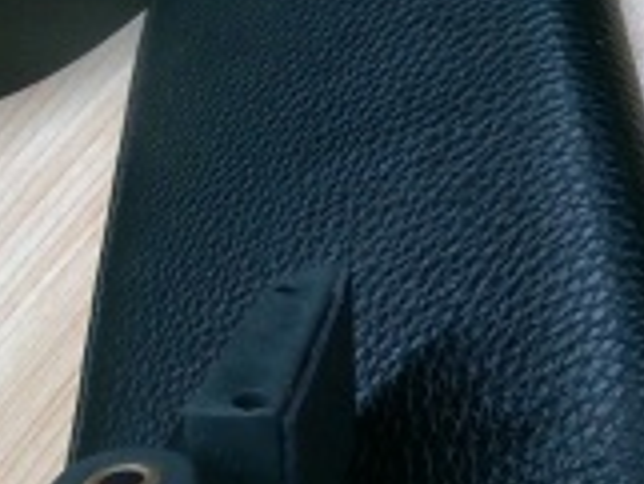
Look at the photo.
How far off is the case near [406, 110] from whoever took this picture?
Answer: around 13.5 cm
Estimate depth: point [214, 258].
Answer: around 14.0 cm
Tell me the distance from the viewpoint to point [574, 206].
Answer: around 10.1 cm
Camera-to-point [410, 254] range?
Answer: around 11.4 cm
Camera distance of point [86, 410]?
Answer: around 13.5 cm
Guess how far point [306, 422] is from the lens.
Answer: around 7.6 cm
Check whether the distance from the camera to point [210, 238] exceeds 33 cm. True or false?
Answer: false
